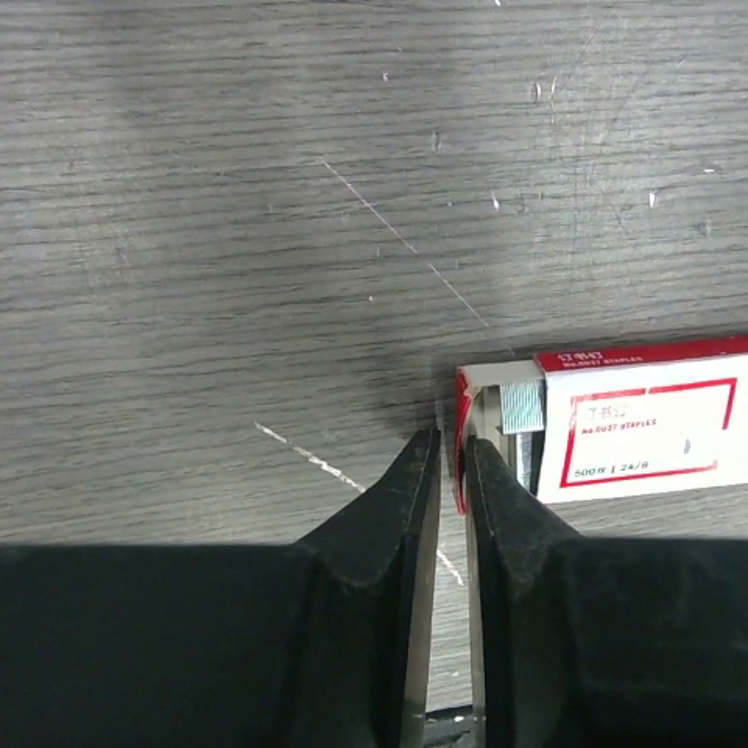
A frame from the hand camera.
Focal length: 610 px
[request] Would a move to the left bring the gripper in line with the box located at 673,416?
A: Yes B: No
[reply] B
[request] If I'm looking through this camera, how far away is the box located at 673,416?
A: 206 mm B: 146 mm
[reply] B
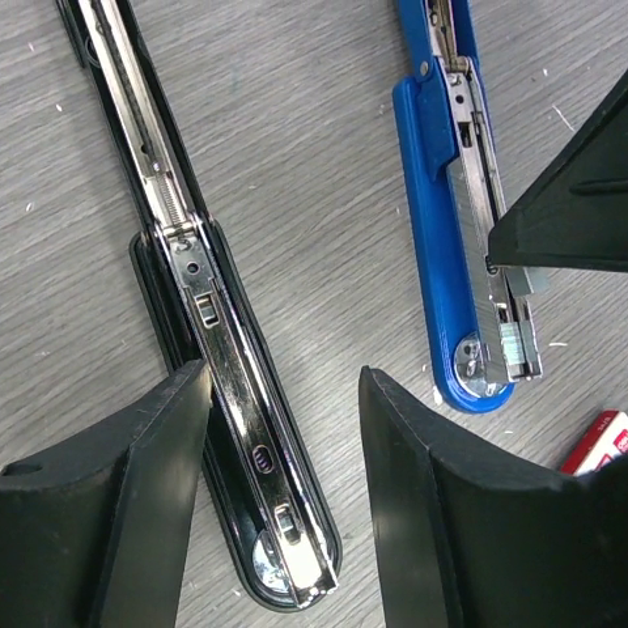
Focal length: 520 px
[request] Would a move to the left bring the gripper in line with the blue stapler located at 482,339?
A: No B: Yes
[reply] A
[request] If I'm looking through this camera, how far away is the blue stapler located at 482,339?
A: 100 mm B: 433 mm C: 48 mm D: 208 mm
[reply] D
